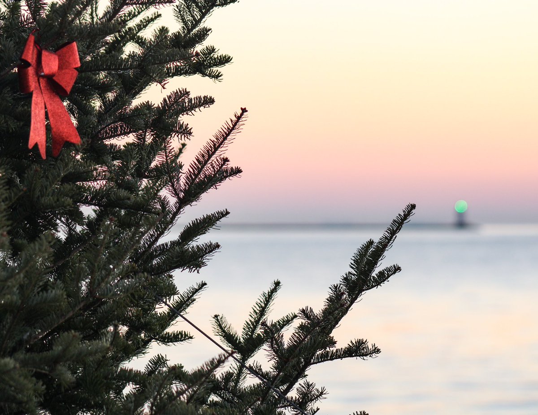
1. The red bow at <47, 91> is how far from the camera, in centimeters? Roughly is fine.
Around 160 cm.
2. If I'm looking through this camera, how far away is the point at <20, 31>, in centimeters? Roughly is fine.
Around 170 cm.
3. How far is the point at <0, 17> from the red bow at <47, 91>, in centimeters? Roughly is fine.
Around 26 cm.
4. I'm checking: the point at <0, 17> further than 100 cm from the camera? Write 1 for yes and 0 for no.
1
